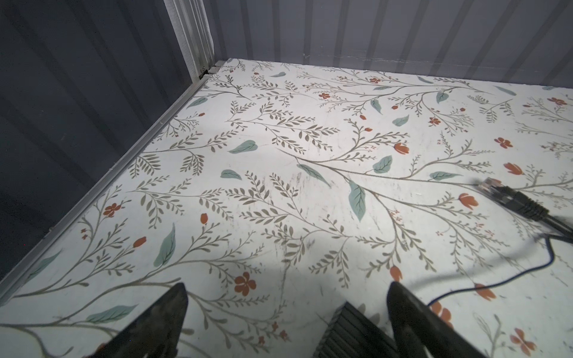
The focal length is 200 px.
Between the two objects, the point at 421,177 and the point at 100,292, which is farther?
the point at 421,177

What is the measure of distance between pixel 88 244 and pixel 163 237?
0.194ft

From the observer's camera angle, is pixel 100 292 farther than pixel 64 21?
No

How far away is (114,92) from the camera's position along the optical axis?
0.269 m

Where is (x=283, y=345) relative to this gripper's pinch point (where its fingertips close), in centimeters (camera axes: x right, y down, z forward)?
(-0.1, 4.3, 2.7)

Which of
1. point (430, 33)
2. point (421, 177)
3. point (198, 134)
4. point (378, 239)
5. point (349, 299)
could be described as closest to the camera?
point (349, 299)

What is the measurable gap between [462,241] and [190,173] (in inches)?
9.72

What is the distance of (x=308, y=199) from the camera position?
0.184 meters

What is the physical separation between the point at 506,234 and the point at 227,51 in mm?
481

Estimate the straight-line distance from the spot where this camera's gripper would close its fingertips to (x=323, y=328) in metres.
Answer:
0.054

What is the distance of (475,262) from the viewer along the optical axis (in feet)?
0.486

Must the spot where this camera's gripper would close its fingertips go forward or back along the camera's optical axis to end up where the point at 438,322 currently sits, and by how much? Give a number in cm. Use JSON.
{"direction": "back", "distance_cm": 2.5}

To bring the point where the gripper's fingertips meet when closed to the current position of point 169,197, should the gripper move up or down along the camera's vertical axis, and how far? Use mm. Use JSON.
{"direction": "up", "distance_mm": 35}

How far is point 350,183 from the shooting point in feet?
0.638

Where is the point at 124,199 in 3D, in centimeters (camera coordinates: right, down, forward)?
(-15.0, 1.8, 18.7)

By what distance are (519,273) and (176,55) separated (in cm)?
51.0

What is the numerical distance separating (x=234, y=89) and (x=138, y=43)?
14.9cm

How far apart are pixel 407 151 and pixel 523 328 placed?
0.494 feet

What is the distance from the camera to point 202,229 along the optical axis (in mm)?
167

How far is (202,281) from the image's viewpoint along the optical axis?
0.471 feet

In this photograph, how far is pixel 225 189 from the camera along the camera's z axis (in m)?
0.192

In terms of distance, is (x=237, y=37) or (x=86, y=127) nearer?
(x=86, y=127)

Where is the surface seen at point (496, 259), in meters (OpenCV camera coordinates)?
(0.156, 0.056, 0.150)

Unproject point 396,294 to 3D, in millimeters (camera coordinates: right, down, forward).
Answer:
(49, 48, 89)

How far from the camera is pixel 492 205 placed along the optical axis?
0.178 metres

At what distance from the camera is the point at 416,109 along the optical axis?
0.268 m

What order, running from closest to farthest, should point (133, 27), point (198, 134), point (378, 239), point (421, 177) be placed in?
1. point (378, 239)
2. point (421, 177)
3. point (198, 134)
4. point (133, 27)
